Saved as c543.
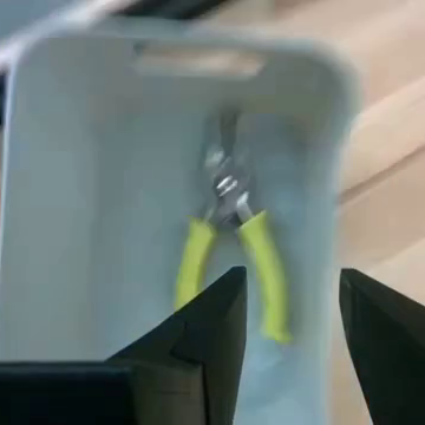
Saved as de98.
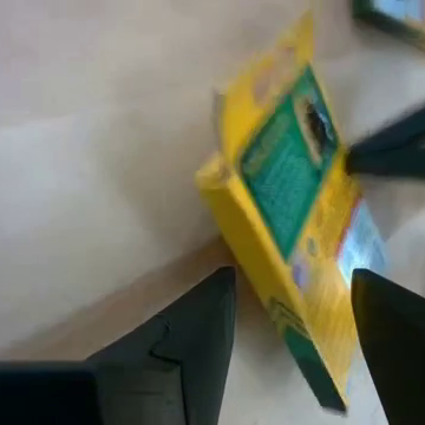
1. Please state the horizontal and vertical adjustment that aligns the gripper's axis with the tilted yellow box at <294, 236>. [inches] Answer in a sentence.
You point straight at the tilted yellow box at <294, 236> after moving 0.0 inches left and 0.5 inches up.
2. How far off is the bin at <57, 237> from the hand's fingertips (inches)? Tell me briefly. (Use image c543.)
The bin at <57, 237> sits 4.9 inches from the gripper's fingertips.
